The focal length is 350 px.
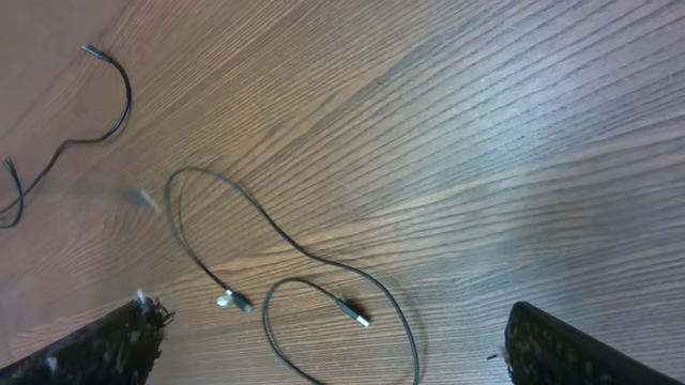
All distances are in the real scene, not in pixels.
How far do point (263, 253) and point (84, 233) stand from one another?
382 millimetres

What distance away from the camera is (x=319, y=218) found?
348mm

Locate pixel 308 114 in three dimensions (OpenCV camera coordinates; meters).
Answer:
(-0.030, -0.075, 0.344)

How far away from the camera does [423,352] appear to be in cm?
30.7

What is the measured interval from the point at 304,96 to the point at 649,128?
0.271m

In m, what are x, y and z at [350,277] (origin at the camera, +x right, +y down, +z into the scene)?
(0.011, 0.083, 0.336)

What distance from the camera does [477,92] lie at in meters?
0.270

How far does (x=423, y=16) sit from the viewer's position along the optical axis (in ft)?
0.936

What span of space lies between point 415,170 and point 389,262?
0.285 ft

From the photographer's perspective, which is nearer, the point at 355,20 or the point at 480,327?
the point at 480,327

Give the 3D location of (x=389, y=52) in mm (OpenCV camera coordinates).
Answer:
(43, -120, 301)

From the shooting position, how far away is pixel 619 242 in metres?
0.235

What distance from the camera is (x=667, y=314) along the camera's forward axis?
0.741 ft

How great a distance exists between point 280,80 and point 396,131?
5.40 inches

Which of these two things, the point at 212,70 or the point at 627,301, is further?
the point at 212,70

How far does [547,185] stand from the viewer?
0.827 feet

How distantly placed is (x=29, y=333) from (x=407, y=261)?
81.5cm

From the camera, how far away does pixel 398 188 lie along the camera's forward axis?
12.06 inches

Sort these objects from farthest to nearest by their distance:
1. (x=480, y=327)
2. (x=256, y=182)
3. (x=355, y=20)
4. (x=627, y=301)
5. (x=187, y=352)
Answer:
1. (x=187, y=352)
2. (x=256, y=182)
3. (x=355, y=20)
4. (x=480, y=327)
5. (x=627, y=301)

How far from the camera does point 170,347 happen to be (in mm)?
477

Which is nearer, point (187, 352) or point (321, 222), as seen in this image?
point (321, 222)

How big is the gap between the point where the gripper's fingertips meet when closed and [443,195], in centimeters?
21.4

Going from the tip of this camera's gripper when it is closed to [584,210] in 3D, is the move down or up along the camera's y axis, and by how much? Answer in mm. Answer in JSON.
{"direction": "up", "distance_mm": 21}

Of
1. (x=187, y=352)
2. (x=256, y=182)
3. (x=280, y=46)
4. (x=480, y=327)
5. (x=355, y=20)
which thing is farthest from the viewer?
(x=187, y=352)

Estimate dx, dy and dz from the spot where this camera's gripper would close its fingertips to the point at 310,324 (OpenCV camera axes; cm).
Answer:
(-3.0, 10.4, 26.7)

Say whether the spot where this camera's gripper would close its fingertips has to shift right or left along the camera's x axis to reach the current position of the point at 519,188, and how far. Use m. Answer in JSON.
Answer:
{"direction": "right", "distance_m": 0.136}

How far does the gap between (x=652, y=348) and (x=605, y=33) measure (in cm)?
21.3
